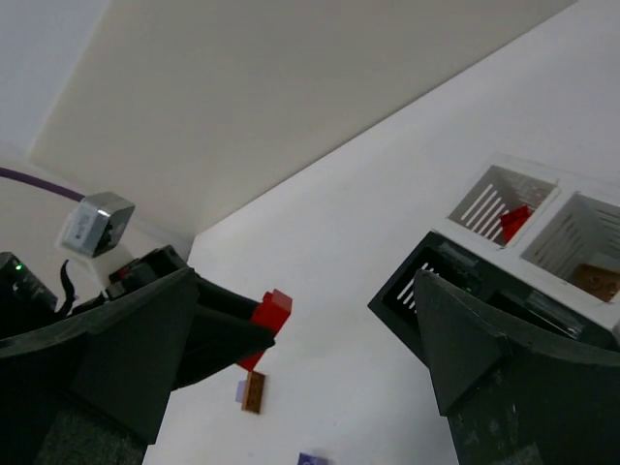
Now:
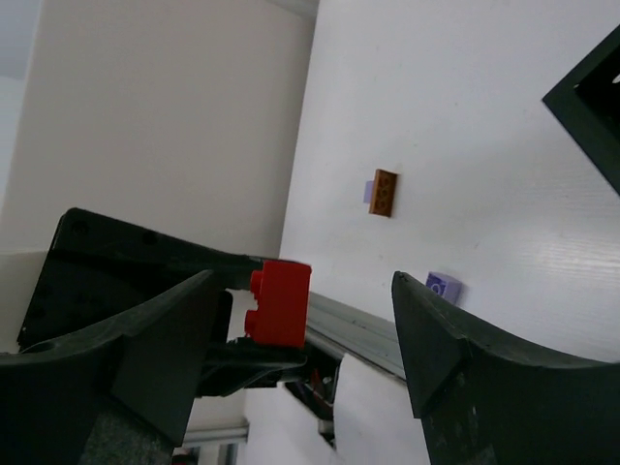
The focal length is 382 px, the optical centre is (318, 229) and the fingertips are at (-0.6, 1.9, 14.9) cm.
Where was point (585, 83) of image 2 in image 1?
[386, 298]
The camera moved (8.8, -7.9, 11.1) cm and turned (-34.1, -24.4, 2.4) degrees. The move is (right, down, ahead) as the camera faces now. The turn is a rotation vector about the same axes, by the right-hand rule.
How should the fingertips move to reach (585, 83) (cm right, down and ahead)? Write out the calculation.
In image 1: (386, 298)
Lens distortion: small
With the camera's turn undone = (386, 298) rotated by (34.1, 24.4, -2.4) degrees = (600, 37)
Shift in y = 37 - 83 = -46 px
Pixels from centre = 37 - 229 = -192 px
Depth = (focal length * move down - pixels from centre * move ahead) / shift = (382 * (-7.9) - (-192) * 11.1) / (-46) = (-3017.8 - (-2131.2)) / (-46) = -886.6 / (-46) = 19.3 cm
Right of the camera: about 13.7 cm
Down from the camera: about -7.5 cm
From the fingertips = (right, down, depth) - fingertips = (13.7, -7.5, 19.3) - (-0.6, 1.9, 14.9) = (14.3, -9.4, 4.4) cm
If I closed now, would that point be between the fingertips? no
